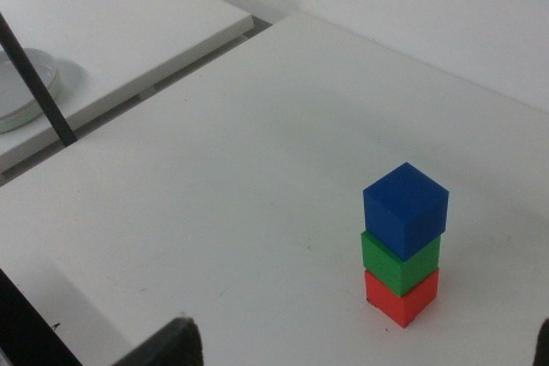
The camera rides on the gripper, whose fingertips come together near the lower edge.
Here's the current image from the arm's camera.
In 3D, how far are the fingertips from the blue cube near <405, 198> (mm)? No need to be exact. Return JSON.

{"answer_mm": 322}

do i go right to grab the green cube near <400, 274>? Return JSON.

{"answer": true}

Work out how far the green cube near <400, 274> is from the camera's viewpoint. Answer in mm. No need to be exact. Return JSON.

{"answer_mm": 465}

